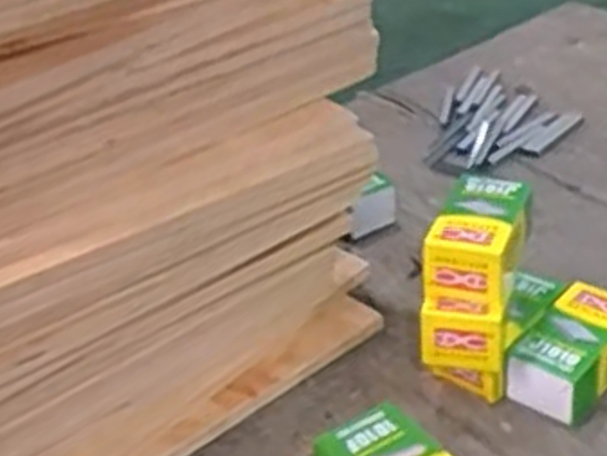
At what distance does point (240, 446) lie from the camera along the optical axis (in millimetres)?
878

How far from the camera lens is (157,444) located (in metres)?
0.86

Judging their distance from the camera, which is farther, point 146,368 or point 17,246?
point 146,368

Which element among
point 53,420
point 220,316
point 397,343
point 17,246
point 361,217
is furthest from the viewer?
point 361,217

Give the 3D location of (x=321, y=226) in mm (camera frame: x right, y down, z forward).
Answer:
(15, -2, 910)

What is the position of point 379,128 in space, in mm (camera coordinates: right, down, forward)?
(95, -124, 1312)

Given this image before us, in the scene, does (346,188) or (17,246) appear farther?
(346,188)

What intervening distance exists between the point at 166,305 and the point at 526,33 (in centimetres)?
88.2

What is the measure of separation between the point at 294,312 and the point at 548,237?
306 mm

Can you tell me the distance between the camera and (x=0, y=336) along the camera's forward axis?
2.383ft

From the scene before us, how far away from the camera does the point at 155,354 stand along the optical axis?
33.56 inches

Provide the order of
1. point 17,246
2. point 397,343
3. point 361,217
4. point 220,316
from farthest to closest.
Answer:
point 361,217 > point 397,343 > point 220,316 > point 17,246

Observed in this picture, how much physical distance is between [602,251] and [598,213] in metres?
0.07

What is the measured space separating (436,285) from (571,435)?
0.16 metres

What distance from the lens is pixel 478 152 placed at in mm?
1239

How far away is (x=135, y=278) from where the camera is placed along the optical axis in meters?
0.78

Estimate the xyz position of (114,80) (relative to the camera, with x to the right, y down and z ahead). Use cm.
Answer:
(-13.4, -10.4, 73.3)

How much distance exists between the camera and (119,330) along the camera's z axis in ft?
2.63

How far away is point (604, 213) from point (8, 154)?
675 millimetres

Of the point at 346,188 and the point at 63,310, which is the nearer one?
the point at 63,310

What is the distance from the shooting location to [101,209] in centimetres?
76.3

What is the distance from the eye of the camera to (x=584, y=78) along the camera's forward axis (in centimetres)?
138.9

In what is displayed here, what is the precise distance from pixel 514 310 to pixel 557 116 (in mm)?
462
